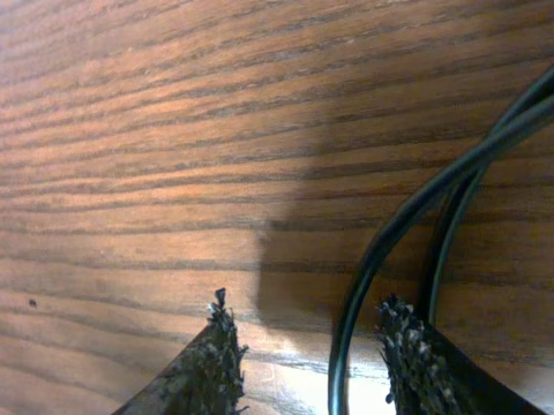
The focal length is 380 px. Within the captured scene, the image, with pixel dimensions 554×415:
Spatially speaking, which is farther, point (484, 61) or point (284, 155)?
point (284, 155)

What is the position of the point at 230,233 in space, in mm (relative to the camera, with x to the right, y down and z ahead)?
(-14, 8, 113)

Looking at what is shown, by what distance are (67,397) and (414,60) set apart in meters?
0.171

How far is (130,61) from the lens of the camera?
121 mm

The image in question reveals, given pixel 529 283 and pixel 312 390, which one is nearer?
pixel 529 283

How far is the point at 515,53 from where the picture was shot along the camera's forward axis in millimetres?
78

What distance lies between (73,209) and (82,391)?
0.230 ft

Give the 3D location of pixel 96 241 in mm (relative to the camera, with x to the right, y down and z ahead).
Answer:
(-63, 12, 136)

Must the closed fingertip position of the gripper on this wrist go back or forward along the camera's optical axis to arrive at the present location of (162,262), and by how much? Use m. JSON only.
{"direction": "forward", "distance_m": 0.030}

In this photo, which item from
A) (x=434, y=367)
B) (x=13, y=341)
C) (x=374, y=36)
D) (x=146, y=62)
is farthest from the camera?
(x=13, y=341)

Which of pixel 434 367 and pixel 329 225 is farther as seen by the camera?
pixel 329 225

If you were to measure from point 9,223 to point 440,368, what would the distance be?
16.2cm

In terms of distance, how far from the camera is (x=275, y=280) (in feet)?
0.356

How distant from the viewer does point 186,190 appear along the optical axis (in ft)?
0.386

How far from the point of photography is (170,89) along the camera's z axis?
116 mm

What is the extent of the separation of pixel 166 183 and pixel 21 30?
81 mm

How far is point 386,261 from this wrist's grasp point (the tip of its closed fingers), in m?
0.030

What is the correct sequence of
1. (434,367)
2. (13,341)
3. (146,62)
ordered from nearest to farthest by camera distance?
(434,367), (146,62), (13,341)

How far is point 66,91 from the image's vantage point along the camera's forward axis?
0.133 meters

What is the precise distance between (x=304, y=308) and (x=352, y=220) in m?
0.029

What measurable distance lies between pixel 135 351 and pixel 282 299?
6.2 cm

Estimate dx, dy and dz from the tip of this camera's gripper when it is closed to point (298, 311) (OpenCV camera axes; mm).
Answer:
(0, -5, 12)

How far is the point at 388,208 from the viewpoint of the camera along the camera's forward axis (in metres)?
0.093

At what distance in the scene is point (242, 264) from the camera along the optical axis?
112 millimetres

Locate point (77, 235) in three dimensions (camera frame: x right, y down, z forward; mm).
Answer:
(-71, 10, 139)

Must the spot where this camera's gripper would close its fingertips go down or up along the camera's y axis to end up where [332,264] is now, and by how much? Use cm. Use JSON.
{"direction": "up", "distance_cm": 1.9}

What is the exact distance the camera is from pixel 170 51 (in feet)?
0.375
